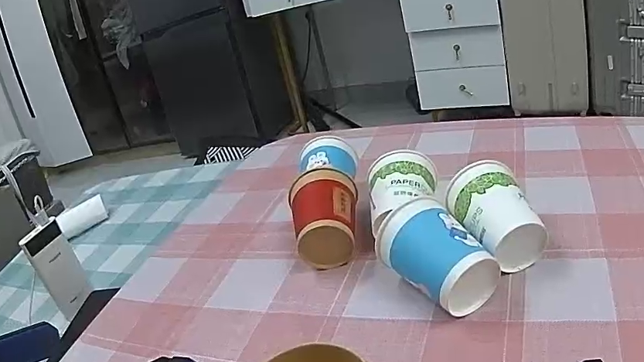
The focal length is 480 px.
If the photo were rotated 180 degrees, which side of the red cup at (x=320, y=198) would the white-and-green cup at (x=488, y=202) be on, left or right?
Left.
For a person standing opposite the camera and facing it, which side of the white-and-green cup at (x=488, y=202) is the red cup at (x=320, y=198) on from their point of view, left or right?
Right.
